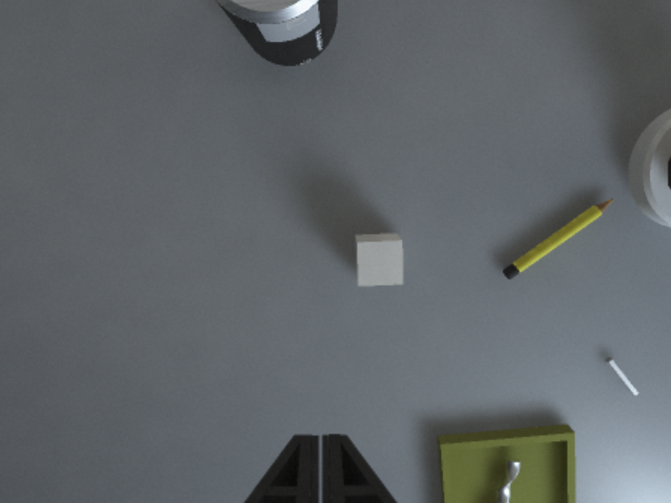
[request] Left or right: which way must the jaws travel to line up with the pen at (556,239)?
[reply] Right.
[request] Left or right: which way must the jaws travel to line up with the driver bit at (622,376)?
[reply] Right.
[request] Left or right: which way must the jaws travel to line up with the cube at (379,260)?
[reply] Right.
